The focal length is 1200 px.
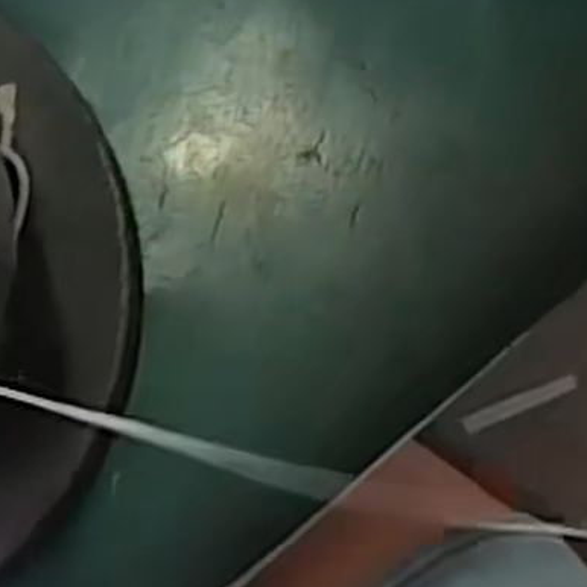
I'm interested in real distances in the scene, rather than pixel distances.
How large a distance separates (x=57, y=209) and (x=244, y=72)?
0.07 metres

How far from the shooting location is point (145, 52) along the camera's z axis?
0.36m

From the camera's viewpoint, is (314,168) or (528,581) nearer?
(314,168)

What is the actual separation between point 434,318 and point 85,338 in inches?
3.90

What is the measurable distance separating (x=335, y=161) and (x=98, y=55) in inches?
3.11

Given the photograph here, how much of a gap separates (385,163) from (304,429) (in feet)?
0.27

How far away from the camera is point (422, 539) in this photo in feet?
1.57

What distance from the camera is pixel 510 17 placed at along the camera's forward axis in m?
0.35

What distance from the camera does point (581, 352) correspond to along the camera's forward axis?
44.14 inches

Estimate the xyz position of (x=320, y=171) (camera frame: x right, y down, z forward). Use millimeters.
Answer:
(8, -37, 355)

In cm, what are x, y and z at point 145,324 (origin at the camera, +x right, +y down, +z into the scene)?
(-4.3, 0.9, 35.0)

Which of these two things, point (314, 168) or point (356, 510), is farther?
point (356, 510)

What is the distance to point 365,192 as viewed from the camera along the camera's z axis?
35.3 centimetres

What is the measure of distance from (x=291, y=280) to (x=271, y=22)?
81 millimetres

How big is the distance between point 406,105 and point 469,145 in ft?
0.08

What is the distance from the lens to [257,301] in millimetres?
353

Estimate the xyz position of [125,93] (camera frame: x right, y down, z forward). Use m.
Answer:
(-0.051, -0.060, 0.359)

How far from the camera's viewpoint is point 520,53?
35.3cm

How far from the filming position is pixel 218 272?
352 mm

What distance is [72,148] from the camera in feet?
1.13
